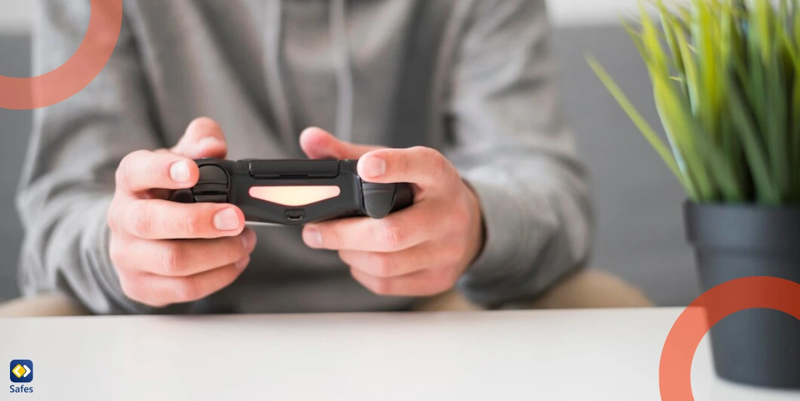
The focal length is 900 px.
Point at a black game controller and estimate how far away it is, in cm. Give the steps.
Position in the image: (293, 189)
Endpoints: (175, 192), (413, 197)
Size in pixels = √((413 - 175)² + (197 - 192)²) = 238 px
Real size ≈ 15.7 cm
Distance from the camera = focal length × real size / size in pixels = 900 × 15.7 / 238 = 59.4 cm
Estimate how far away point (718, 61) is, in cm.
50.2
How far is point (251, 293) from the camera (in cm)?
86.4
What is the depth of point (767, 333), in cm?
49.6
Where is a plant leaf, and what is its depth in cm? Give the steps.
Position in the image: (641, 125)
Endpoints: (591, 57), (697, 199)
Size in pixels = √((697 - 591)² + (199 - 57)²) = 177 px
Real size ≈ 10.6 cm
Distance from the camera = focal length × real size / size in pixels = 900 × 10.6 / 177 = 53.9 cm
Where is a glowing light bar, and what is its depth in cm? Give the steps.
Position in the image: (295, 195)
Endpoints: (249, 195), (341, 192)
Size in pixels = √((341 - 249)² + (195 - 192)²) = 92 px
Real size ≈ 6.0 cm
Distance from the camera = focal length × real size / size in pixels = 900 × 6.0 / 92 = 58.7 cm
